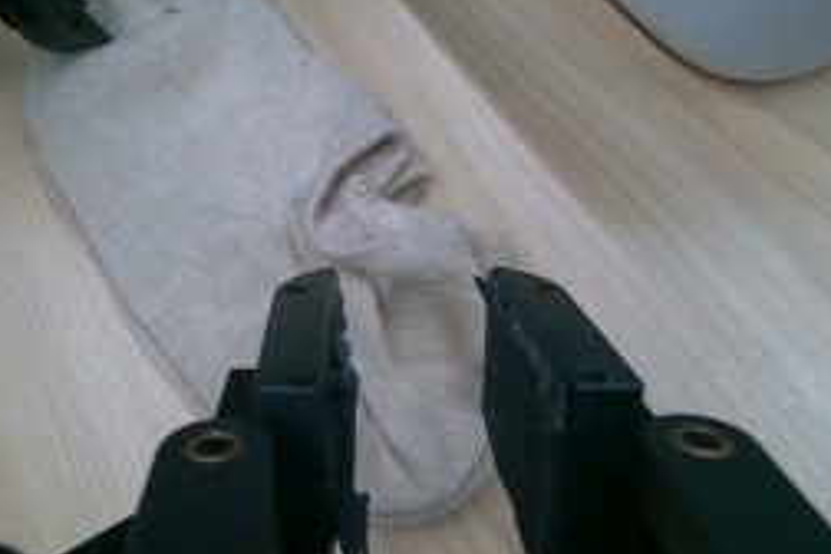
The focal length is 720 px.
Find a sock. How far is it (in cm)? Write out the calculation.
Position in the image: (232, 169)
Edges: (159, 345), (398, 128)
Size in the image = sqrt((398 - 159)^2 + (345 - 128)^2) = 323 px
Actual size ≈ 8.2 cm
Distance from the camera = focal length * actual size / size in the image = 720 * 8.2 / 323 = 18.3 cm
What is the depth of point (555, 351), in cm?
7.7
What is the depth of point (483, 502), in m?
0.162
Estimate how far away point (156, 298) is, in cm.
18.4
